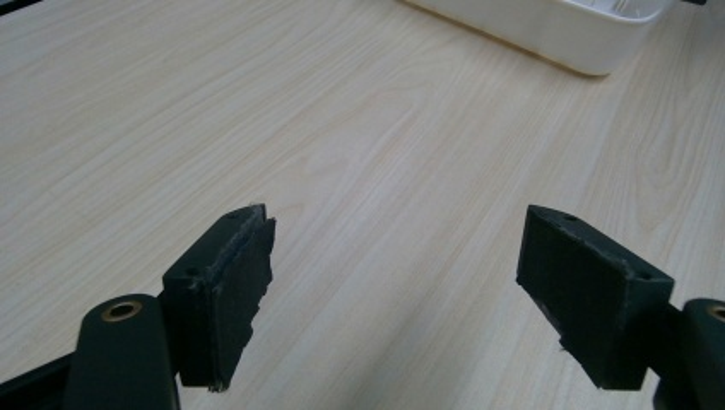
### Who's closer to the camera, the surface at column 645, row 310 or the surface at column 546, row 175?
The surface at column 645, row 310.

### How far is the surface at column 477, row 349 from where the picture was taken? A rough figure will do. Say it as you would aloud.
One hundred sixty-seven millimetres.

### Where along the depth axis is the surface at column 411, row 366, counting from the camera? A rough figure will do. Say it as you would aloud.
One hundred sixty-three millimetres.

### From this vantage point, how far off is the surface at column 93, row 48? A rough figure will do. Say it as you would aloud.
Three hundred seven millimetres.

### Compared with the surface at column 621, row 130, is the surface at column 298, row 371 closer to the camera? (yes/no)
Yes.

